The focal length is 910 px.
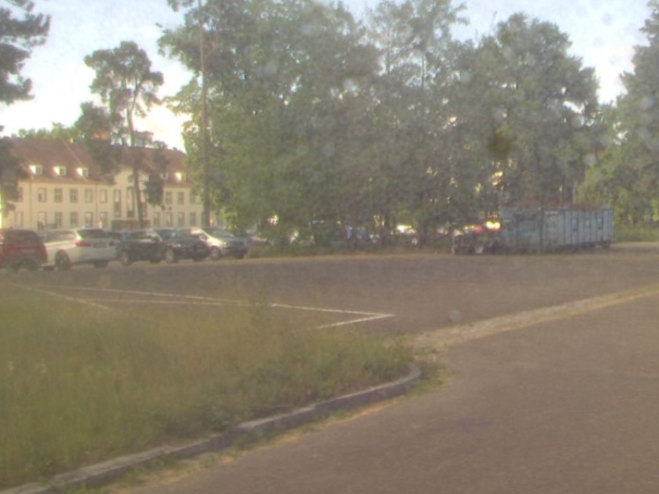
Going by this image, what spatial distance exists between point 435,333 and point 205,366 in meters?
5.81

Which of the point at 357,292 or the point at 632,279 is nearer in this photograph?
the point at 357,292

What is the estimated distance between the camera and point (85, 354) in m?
7.95

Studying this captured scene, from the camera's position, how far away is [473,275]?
22756 mm

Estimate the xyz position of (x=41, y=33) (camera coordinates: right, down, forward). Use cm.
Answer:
(-777, -561, 2564)

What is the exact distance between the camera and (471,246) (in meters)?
34.2

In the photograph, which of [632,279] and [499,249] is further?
[499,249]

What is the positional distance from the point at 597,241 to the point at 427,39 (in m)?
10.9

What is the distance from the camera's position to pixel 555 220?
3365 centimetres

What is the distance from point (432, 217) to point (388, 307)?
18.8 m

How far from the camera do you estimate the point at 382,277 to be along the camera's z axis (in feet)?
72.1

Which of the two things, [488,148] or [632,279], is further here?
[488,148]

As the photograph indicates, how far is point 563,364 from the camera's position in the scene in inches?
375

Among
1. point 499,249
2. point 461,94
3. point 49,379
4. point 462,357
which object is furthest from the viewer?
point 461,94

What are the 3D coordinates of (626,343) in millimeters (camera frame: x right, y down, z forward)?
(3671, 1149, 10941)

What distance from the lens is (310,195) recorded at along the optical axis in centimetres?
4021

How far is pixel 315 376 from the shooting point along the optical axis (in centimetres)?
809

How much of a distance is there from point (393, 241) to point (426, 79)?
776cm

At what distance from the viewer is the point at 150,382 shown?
748 centimetres

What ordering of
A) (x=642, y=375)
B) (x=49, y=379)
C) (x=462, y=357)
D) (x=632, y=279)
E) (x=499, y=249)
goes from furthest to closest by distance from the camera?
(x=499, y=249)
(x=632, y=279)
(x=462, y=357)
(x=642, y=375)
(x=49, y=379)

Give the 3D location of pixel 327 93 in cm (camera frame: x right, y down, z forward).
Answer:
(-3, -595, 3676)

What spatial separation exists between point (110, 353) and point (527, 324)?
7538mm

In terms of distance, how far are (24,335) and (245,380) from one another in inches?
83.2
